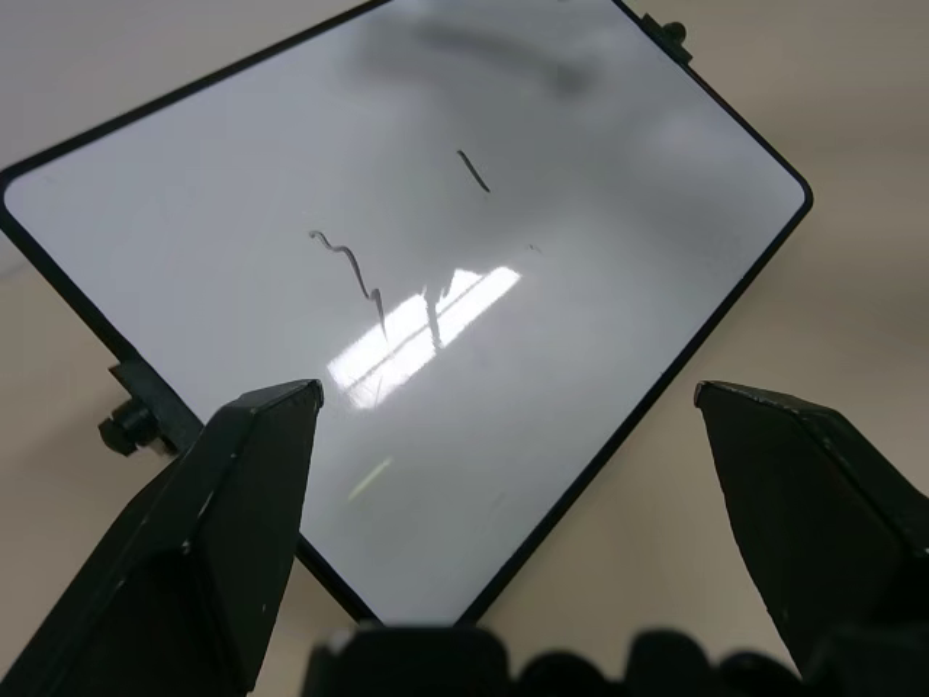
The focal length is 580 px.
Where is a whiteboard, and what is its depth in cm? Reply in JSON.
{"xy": [546, 199], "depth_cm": 23.2}
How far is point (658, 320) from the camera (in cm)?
22.5
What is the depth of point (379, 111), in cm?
22.3
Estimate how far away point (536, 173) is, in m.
0.235
